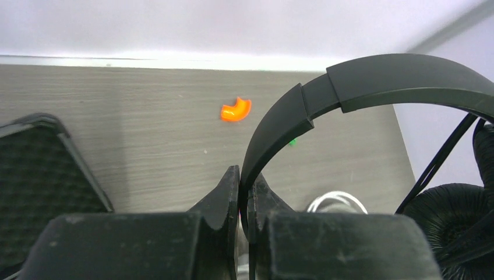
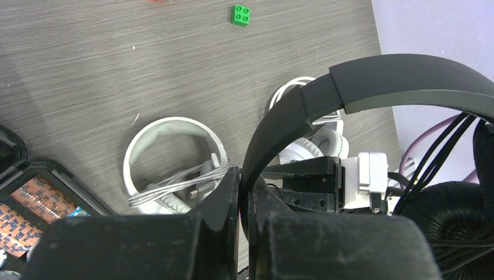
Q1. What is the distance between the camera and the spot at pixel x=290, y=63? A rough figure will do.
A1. ~23 inches.

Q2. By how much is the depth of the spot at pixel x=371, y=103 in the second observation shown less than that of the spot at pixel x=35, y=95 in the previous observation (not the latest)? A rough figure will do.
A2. 17 inches.

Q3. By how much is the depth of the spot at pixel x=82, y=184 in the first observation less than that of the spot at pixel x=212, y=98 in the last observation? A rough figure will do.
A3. 4 inches.

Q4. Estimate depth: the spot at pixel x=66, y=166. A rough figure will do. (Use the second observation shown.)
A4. ~16 inches.

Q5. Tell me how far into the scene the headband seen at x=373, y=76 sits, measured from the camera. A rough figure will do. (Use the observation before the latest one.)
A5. ~3 inches.

